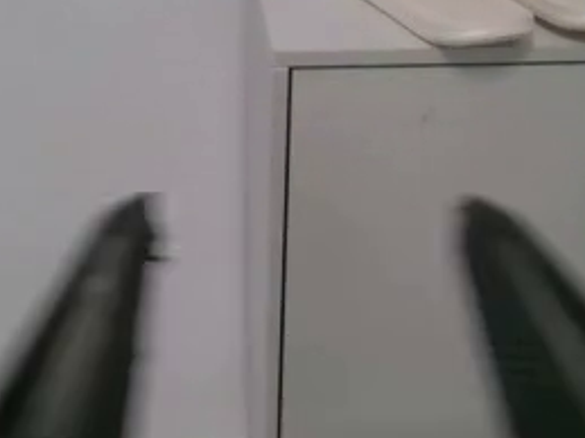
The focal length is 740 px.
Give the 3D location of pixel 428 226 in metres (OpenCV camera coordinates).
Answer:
(0.073, 0.005, 0.410)

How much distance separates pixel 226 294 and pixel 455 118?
37.9 centimetres

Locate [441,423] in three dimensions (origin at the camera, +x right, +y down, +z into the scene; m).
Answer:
(0.102, 0.142, 0.511)

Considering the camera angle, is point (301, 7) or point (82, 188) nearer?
point (301, 7)

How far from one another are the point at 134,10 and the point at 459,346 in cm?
33.8

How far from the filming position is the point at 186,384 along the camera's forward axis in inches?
30.03

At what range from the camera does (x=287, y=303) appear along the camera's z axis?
42.5 cm

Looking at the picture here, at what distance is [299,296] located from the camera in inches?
16.66

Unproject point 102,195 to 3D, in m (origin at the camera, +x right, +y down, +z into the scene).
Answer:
(-0.164, -0.020, 0.627)

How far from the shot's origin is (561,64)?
1.214ft

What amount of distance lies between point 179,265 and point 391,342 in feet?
0.913

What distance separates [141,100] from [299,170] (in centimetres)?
25.8

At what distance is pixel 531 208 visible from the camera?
0.414m

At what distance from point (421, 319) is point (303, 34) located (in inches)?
7.47

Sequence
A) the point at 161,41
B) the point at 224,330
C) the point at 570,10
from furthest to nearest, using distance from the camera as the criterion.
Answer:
the point at 224,330
the point at 161,41
the point at 570,10

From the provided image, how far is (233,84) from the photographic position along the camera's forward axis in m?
0.593

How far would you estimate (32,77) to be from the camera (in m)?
0.570

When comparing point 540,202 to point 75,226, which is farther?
point 75,226

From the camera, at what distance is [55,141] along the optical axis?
0.600 m

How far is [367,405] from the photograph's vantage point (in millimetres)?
489

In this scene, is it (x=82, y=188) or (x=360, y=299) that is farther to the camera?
(x=82, y=188)

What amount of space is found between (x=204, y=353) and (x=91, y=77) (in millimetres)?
306

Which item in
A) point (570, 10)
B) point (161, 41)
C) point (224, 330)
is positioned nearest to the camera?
point (570, 10)
